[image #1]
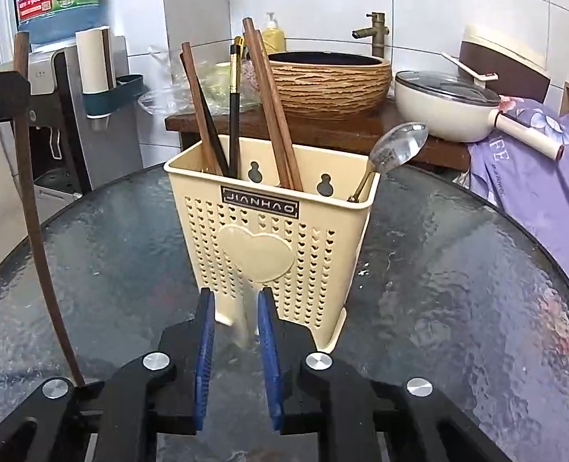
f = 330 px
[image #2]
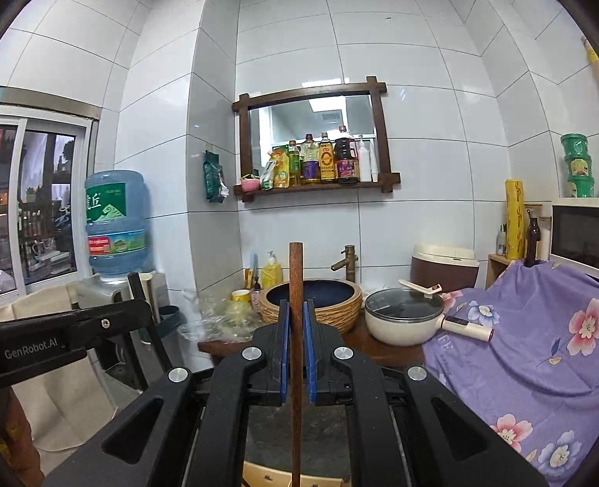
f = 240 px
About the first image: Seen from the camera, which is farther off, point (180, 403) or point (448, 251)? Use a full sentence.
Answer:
Of point (180, 403) and point (448, 251), the more remote from the camera is point (448, 251).
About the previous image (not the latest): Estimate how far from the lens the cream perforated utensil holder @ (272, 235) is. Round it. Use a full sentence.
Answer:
The distance from the camera to the cream perforated utensil holder @ (272, 235) is 0.21 m.
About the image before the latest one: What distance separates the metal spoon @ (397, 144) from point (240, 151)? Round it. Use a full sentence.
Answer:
The estimated distance from point (240, 151) to the metal spoon @ (397, 144) is 0.13 m.
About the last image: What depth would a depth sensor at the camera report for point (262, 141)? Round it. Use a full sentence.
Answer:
The estimated depth of point (262, 141) from the camera is 1.13 m.
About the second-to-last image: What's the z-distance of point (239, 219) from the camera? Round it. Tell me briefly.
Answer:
The z-distance from the camera to point (239, 219) is 0.22 m.
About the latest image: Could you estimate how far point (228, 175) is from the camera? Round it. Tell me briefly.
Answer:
The depth at point (228, 175) is 1.08 m.
